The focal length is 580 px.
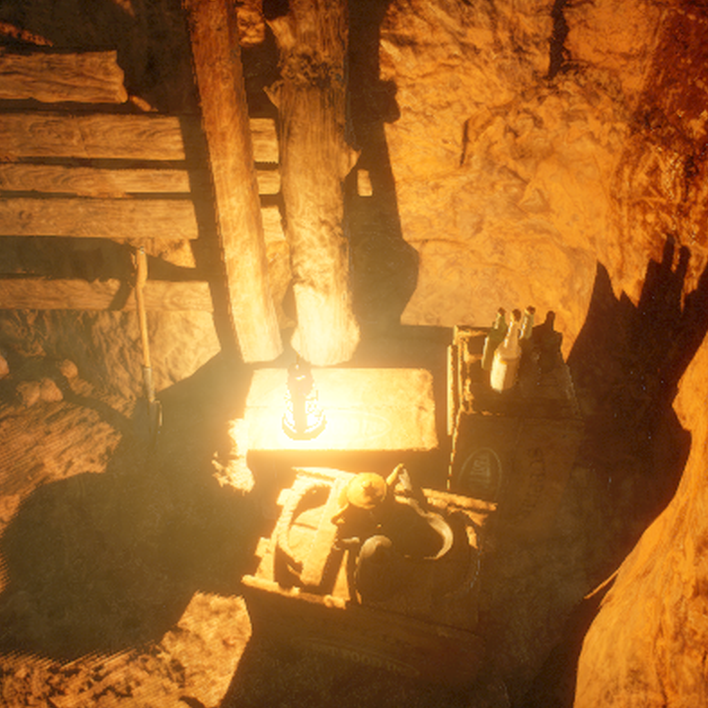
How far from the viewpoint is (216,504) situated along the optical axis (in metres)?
3.61

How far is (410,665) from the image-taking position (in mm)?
2803

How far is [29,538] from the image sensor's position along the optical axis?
3.41 m

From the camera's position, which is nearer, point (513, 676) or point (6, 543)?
point (513, 676)

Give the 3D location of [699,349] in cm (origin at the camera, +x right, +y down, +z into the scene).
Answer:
(145, -2, 232)

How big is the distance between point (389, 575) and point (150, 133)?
239cm

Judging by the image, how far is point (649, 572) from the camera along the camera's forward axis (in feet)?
7.50

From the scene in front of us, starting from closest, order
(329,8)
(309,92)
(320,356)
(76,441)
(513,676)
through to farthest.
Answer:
(329,8) → (309,92) → (513,676) → (320,356) → (76,441)

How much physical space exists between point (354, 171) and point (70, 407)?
8.66 feet

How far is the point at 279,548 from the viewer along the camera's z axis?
2.79 meters

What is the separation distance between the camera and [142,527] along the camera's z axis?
137 inches

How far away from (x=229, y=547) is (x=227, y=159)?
6.74 feet

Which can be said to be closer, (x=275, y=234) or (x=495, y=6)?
(x=495, y=6)

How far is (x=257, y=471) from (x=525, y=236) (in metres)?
2.29

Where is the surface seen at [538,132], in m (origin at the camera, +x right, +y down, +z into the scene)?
(1.05, -1.27, 3.08)

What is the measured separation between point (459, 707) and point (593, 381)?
6.11 feet

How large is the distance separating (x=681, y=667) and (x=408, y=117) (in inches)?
107

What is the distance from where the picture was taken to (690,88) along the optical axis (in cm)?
212

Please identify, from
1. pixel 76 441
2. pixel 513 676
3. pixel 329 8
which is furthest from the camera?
pixel 76 441

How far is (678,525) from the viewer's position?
208cm

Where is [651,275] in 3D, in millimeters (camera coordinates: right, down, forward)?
(1453, -386, 2669)

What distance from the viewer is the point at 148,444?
3.89 m
